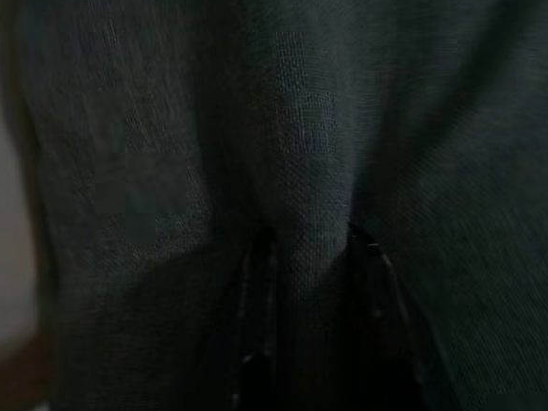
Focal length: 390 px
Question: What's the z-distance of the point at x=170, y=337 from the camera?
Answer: 9.1 cm.

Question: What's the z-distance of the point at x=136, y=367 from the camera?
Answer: 8.9 cm.

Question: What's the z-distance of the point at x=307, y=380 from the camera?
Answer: 8.0 cm.

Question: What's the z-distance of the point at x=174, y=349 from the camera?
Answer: 9.1 cm.

